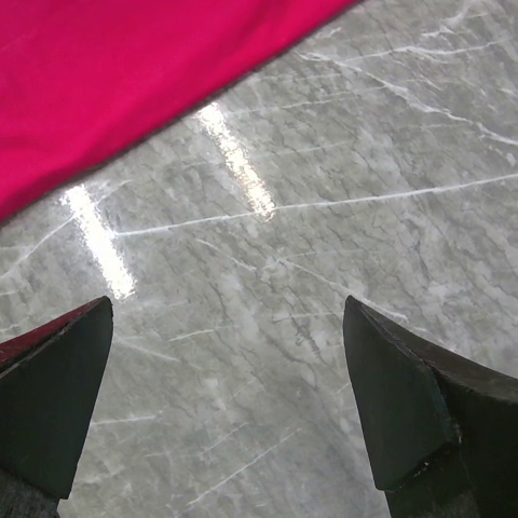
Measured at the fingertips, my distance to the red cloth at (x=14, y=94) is 26.0 cm.
